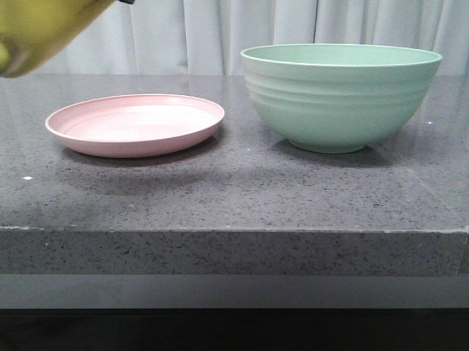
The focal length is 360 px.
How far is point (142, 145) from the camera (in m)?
0.334
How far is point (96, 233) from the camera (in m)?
0.252
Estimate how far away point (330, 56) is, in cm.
46.9
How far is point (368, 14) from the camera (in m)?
0.822
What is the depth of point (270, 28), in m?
0.819
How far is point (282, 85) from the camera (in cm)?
31.9
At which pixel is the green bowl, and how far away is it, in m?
(319, 98), 0.308 m
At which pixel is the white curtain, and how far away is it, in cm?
(174, 36), 80.5 cm
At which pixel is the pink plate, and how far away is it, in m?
(93, 126), 0.455 m
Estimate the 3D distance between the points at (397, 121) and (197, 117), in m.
0.251
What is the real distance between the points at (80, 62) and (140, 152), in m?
0.613
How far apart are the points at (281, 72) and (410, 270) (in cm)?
18.8
